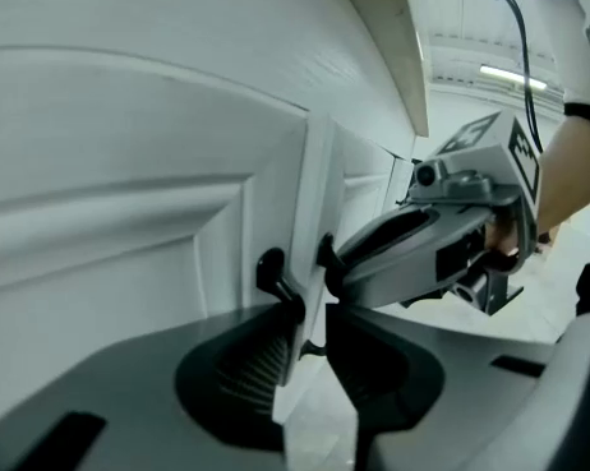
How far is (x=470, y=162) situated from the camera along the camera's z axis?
108 mm

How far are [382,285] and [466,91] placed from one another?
4.814 metres

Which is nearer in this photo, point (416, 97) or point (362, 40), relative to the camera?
point (362, 40)

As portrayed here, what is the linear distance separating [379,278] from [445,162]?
0.120 metres

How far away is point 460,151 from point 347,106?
101 mm

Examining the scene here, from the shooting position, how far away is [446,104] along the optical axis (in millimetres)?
2467

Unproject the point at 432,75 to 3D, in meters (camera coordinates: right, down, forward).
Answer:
(2.719, -3.146, 2.494)

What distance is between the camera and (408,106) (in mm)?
270

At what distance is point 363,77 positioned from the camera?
122 millimetres

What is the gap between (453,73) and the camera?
2.175 meters

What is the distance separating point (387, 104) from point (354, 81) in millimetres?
119

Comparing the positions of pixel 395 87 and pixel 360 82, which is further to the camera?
pixel 395 87

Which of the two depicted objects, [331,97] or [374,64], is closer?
[331,97]

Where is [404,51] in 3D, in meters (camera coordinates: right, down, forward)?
(0.102, -0.174, 0.117)

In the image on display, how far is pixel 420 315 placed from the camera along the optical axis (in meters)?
0.818

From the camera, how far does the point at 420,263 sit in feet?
0.323

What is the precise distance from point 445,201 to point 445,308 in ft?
3.552

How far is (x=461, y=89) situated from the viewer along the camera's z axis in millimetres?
2311

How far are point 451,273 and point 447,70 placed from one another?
4.615 m

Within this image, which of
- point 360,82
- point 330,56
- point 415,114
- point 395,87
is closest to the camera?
point 330,56

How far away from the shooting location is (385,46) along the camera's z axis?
0.382ft

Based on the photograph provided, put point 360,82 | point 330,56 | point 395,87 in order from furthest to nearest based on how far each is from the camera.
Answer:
point 395,87 → point 360,82 → point 330,56

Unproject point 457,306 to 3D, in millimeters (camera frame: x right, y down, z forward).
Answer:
(894, 431, 849)
